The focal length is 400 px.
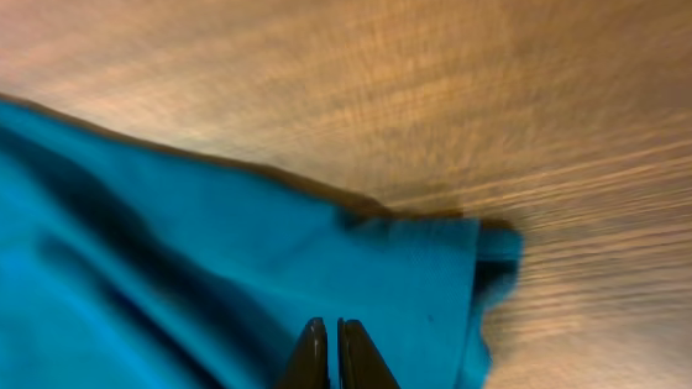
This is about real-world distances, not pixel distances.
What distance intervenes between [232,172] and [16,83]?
14.1cm

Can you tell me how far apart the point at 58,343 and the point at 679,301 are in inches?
11.35

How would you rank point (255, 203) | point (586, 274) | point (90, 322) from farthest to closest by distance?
1. point (90, 322)
2. point (255, 203)
3. point (586, 274)

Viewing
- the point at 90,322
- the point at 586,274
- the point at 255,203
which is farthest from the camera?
the point at 90,322

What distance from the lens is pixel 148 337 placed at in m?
0.196

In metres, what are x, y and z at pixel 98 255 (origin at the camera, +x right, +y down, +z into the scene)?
(-0.124, 0.030, 0.199)

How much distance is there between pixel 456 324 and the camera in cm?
16.1

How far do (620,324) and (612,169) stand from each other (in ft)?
0.193

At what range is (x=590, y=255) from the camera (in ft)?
0.507

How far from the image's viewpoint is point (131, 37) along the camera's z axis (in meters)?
0.198

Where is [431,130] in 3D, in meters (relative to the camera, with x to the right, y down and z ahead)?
(0.036, -0.027, 0.166)

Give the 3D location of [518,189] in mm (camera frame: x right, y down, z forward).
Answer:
(68, -2, 160)

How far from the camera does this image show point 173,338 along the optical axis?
0.193 metres

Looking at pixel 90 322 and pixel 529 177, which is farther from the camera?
pixel 90 322

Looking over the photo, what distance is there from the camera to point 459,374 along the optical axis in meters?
0.164

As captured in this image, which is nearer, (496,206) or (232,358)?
(496,206)

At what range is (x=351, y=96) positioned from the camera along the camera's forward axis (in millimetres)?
173

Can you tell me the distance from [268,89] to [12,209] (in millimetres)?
160

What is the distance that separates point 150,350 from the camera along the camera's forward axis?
195mm

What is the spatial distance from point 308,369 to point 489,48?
0.144 metres

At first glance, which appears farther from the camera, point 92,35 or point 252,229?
point 92,35

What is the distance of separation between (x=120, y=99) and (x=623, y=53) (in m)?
0.224

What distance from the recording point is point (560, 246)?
0.514 ft
